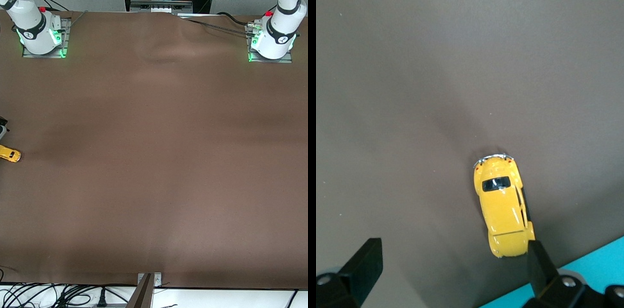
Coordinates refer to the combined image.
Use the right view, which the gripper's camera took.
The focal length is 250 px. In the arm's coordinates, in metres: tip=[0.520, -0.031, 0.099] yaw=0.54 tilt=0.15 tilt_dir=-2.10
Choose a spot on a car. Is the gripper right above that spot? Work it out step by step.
Car: pixel (502, 205)
Spot straight below the gripper: (474, 193)
Error right in the picture ~ 0.030 m
Error up in the picture ~ -0.001 m
Picture right, in the arm's axes = (cos(yaw), sin(yaw)) = (cos(0.54), sin(0.54)) = (0.858, 0.514)
Picture up, in the arm's axes = (-sin(yaw), cos(yaw)) = (-0.514, 0.858)
Move = error right * picture right + error up * picture up = 0.030 * (0.858, 0.514) + (-0.001) * (-0.514, 0.858) = (0.026, 0.015) m
Target = tip + move = (0.520, -0.031) + (0.026, 0.015) = (0.546, -0.016) m
Length of the move = sqrt(0.026**2 + 0.015**2) = 0.030 m
Lined up (within 0.02 m)? 0.030 >= 0.02, so no
